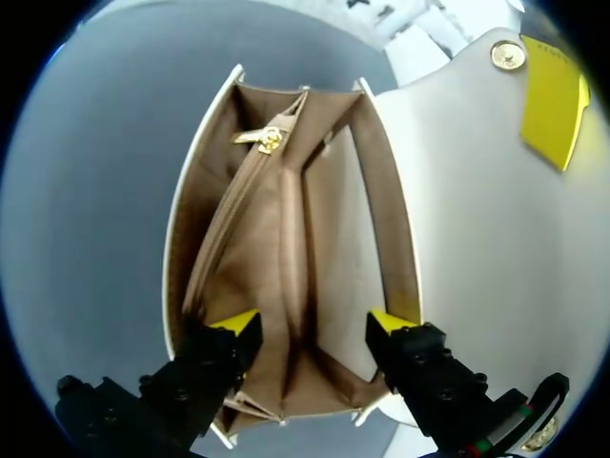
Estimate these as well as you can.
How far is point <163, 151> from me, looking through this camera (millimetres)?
137 millimetres or so.

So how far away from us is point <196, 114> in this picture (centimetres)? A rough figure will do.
Close to 15 centimetres.

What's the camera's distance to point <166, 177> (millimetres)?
It's about 139 millimetres away.

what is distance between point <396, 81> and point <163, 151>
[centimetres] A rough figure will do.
I get 50 centimetres.

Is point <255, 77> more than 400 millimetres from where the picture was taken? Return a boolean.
False

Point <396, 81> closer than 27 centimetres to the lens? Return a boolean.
False

